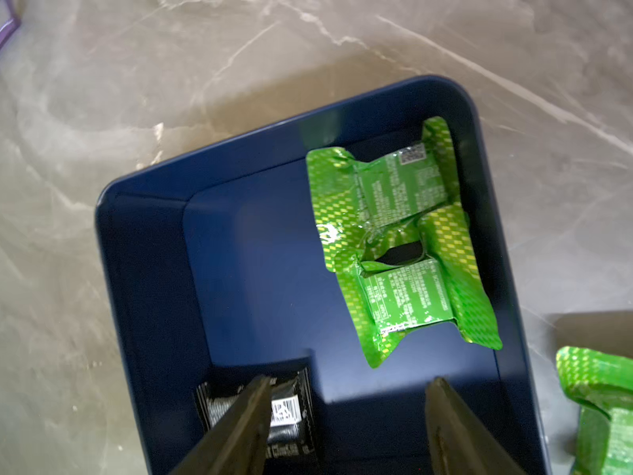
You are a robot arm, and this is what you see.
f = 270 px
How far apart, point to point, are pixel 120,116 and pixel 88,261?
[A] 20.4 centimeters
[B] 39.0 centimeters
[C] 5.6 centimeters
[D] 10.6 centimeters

D

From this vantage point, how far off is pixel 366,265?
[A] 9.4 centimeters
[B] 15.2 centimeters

B

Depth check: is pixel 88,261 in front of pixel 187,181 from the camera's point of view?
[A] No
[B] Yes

A

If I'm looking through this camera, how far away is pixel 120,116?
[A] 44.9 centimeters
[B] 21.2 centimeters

B

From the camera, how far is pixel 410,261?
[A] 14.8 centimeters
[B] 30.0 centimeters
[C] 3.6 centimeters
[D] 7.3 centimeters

A

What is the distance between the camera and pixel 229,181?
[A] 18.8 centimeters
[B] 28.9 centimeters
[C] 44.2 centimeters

A

